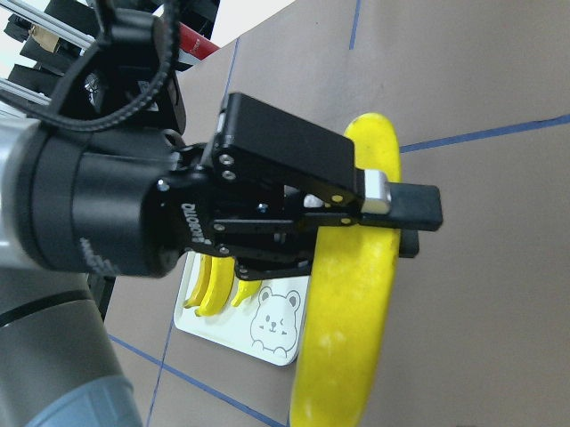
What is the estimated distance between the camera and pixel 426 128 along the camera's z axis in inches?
21.15

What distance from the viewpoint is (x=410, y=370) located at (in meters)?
0.460

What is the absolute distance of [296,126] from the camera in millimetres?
175

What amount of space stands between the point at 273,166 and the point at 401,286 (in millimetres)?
378

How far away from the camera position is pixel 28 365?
241 millimetres

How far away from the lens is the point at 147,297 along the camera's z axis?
3.312ft

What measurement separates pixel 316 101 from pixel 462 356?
477 millimetres

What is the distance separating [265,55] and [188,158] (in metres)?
0.790

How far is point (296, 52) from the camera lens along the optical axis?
82.4 cm

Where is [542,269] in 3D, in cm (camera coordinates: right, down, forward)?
(24.4, 5.4, 39.0)

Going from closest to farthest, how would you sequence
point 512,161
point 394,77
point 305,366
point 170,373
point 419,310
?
point 305,366
point 512,161
point 419,310
point 394,77
point 170,373

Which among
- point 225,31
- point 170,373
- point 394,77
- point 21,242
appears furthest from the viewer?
point 225,31

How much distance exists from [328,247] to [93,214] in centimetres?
11.1

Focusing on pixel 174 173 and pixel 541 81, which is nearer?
pixel 174 173

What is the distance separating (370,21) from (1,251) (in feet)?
2.140

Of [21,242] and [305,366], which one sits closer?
[21,242]

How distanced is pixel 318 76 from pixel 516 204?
1.434ft

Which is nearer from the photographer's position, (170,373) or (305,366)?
(305,366)

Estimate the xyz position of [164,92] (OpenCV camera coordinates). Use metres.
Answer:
(-0.056, -0.055, 0.188)

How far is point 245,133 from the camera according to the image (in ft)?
0.531

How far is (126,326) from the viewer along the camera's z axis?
1056mm

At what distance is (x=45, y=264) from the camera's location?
0.193 m

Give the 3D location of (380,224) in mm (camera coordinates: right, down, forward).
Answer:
(46, 6, 200)
